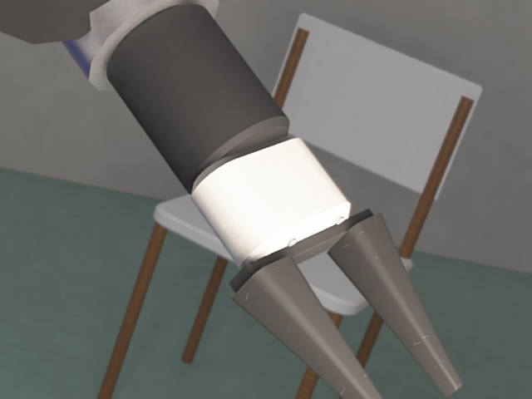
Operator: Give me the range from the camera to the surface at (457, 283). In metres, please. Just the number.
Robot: 3.78
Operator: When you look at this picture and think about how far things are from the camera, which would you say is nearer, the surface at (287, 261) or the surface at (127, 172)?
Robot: surface at (287, 261)
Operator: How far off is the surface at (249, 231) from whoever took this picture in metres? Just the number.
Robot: 0.47
